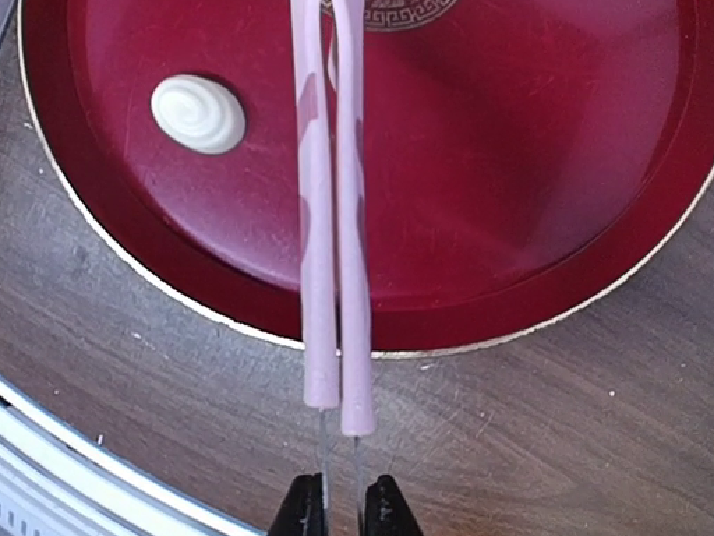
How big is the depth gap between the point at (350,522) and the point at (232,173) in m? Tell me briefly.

That's about 0.035 meters.

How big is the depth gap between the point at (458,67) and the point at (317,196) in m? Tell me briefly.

That's about 0.081 meters.

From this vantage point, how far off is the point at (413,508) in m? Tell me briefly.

Approximately 0.206 meters.

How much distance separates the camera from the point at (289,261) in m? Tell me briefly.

Looks like 0.180 meters.

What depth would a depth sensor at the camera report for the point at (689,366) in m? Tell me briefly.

It's about 0.185 meters away.

